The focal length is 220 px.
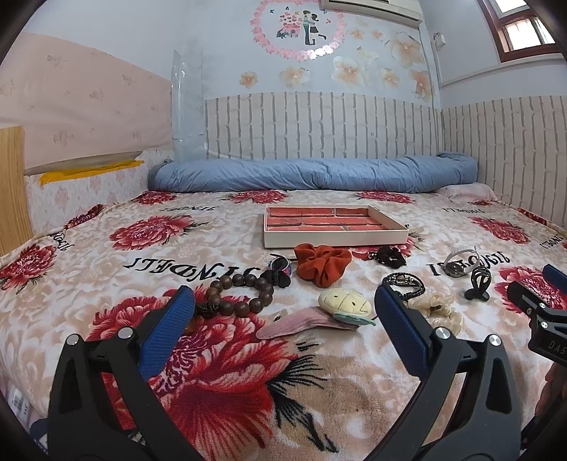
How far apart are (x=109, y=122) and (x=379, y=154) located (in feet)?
5.51

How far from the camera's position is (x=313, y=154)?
56.97 inches

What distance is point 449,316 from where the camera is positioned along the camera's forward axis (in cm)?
19.4

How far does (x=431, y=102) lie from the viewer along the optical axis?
1236mm

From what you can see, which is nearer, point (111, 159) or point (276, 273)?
point (276, 273)

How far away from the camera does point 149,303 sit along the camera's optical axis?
0.25m

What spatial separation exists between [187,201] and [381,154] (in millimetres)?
1312

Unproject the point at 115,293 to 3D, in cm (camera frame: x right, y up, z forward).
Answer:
(-26.8, -10.7, 26.2)

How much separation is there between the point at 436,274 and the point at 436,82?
5.884ft

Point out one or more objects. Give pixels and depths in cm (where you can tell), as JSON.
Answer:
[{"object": "black scrunchie", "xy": [390, 256], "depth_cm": 37.6}, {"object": "rust scrunchie", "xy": [323, 266], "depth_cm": 31.8}, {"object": "braided black bracelet", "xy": [404, 282]}, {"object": "shallow tray", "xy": [335, 241]}, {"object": "black tie", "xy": [280, 268]}, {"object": "wooden headboard", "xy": [12, 184]}]

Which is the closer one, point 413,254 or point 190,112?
point 413,254

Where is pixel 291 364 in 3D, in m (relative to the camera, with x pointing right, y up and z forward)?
(0.008, -0.129, 0.176)

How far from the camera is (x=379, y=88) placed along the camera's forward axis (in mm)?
1255

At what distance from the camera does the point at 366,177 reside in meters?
1.05

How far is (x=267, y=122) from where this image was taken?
1387 millimetres

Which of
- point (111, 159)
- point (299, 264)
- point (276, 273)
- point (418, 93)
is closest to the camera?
point (276, 273)

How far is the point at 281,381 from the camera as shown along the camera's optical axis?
15.5 cm

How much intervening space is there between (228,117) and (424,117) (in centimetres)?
148.5
